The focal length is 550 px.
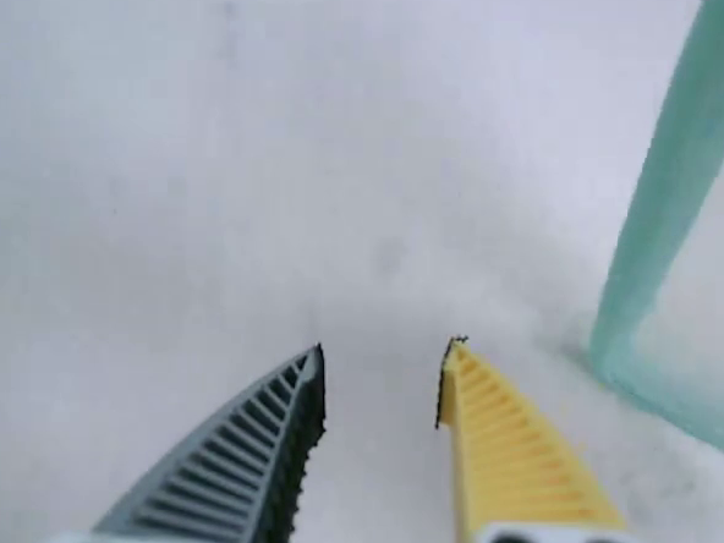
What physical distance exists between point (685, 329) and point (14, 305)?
0.27 m

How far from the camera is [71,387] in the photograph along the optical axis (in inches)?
8.05

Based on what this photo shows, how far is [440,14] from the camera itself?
24.7 centimetres

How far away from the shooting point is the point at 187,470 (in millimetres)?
91

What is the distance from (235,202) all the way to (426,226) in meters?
0.08

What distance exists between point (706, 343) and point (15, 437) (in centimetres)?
28.1

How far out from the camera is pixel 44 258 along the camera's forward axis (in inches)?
8.13

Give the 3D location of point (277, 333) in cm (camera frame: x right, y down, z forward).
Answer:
(-3.3, 2.4, 21.8)

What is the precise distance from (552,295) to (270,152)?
13.3cm

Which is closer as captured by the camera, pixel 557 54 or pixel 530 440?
pixel 530 440

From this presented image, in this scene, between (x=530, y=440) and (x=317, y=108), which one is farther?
(x=317, y=108)

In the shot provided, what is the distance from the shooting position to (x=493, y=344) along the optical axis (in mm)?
233

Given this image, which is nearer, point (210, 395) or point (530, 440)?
point (530, 440)

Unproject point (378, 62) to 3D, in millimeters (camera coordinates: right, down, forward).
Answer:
(7, -89, 238)

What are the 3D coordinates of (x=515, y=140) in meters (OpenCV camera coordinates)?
(0.068, -0.058, 0.247)

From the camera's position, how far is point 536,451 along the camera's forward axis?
9.8 centimetres

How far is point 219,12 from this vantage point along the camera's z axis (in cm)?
22.4

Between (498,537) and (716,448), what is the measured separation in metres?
0.21

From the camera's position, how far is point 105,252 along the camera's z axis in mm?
210

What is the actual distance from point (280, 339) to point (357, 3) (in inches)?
5.71

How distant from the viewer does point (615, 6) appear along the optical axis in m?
0.26
